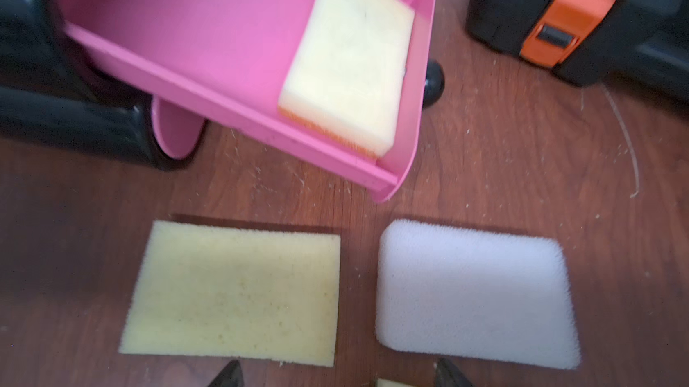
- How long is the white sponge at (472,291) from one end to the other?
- approximately 5.0 inches
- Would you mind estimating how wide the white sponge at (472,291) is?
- approximately 3.0 inches
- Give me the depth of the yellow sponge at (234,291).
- approximately 6.5 inches
